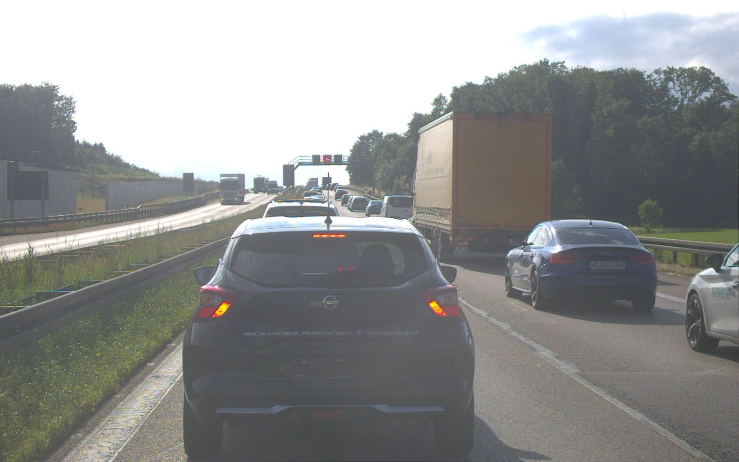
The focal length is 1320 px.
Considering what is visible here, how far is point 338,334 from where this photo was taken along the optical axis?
24.9 ft

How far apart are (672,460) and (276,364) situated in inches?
98.7

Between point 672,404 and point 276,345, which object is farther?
point 672,404

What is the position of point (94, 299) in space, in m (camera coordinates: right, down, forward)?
(-2.65, 0.71, 12.83)

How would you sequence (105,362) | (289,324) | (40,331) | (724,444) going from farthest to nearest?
(105,362) → (40,331) → (724,444) → (289,324)

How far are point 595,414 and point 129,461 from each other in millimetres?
3760

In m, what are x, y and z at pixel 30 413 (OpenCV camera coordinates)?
(-2.19, 1.21, 8.59)

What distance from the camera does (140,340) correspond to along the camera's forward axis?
13.6 metres

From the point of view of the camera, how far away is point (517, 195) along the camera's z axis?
110 ft

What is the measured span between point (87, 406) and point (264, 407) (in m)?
2.39

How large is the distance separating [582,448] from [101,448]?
308 cm

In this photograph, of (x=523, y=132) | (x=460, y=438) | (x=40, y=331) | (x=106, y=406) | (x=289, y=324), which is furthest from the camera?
(x=523, y=132)

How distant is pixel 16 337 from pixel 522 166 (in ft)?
81.3

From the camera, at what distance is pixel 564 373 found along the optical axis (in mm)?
12367

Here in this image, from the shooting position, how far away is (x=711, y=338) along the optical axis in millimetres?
14199

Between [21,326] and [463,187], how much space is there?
24.5 metres

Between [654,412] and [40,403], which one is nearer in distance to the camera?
[40,403]

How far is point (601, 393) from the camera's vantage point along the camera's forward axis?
1101 centimetres

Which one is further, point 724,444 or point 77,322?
point 77,322

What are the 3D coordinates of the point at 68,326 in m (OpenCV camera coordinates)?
(-2.60, 0.87, 11.51)

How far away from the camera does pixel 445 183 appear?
38.0 m

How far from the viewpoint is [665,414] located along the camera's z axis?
9.86 metres

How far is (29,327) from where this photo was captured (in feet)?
32.9
